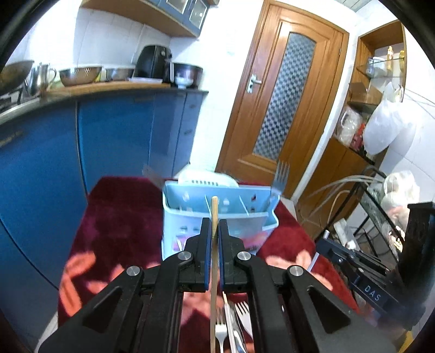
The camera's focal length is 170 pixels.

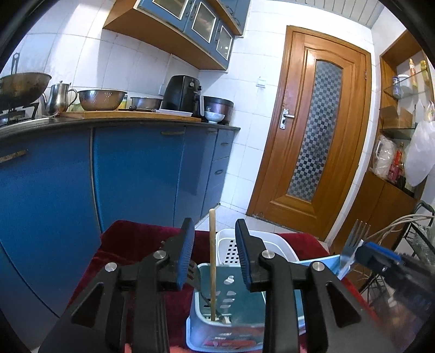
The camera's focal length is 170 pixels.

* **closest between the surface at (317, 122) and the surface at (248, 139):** the surface at (317, 122)
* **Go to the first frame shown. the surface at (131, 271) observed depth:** 60 millimetres
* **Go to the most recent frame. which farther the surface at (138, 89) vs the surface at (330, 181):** the surface at (330, 181)
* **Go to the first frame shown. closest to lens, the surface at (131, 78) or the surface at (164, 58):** the surface at (131, 78)
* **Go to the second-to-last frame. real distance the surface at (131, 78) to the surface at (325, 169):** 1514 millimetres
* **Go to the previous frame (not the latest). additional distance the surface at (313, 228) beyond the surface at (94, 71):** 643 millimetres
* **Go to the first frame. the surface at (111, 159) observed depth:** 617 millimetres
